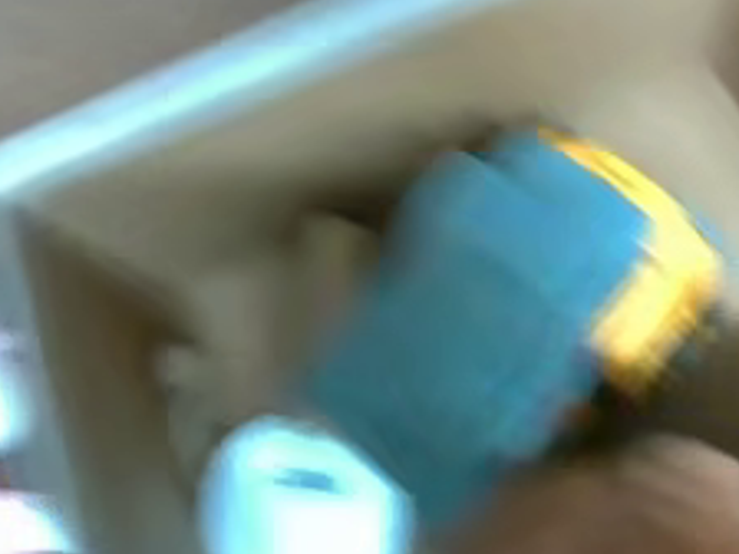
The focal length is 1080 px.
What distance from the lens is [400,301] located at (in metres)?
0.229

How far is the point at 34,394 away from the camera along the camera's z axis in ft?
0.682

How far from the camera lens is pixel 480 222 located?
22.6 cm

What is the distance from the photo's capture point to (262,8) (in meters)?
0.343

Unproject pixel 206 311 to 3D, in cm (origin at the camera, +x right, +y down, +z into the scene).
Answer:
(-4.7, 1.0, 31.1)

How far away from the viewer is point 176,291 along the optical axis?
309 mm

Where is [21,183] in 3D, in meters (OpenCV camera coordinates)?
(-0.072, -0.020, 0.223)

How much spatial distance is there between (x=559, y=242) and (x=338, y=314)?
0.091 m

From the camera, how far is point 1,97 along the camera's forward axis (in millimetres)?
350

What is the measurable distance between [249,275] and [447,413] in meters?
0.106

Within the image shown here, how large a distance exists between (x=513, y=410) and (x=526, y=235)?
0.118ft

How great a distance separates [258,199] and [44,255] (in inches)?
2.48

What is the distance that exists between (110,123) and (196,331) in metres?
0.098

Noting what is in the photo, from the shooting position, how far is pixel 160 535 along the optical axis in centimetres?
25.3

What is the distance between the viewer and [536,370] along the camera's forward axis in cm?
21.9

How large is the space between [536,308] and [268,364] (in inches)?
4.17

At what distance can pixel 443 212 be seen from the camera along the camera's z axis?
0.228 m

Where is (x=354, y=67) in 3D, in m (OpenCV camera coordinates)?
(-0.003, -0.046, 0.235)
